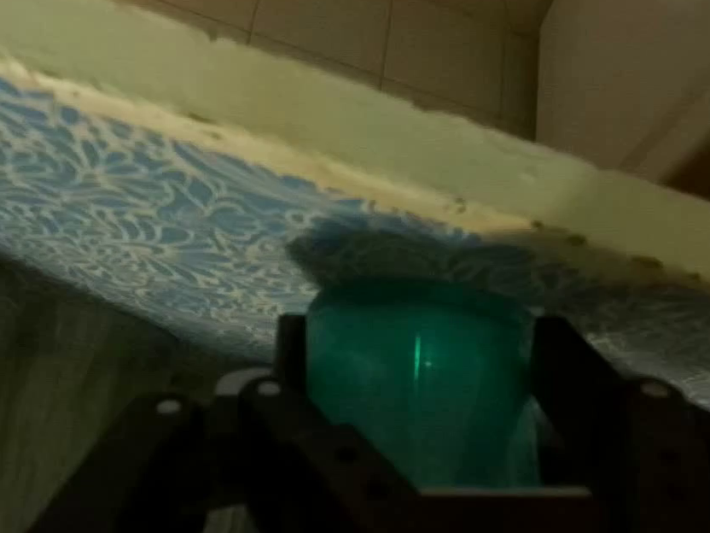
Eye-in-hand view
> I'm trying to figure out if point 597,190 or point 346,495 is closer to the camera. Which?
Point 346,495
> What's the distance from my viewpoint to the blue cup located at 427,376?
Around 14.5 centimeters
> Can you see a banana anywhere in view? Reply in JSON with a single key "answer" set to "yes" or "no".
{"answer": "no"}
> At what distance from the camera does point 357,131 appear?
Around 12.6 centimeters
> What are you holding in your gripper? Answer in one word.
Cup
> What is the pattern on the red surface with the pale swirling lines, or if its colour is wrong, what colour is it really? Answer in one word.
Blue
> Find the distance between the blue cup located at 427,376 and point 346,495.
Around 6.3 centimeters
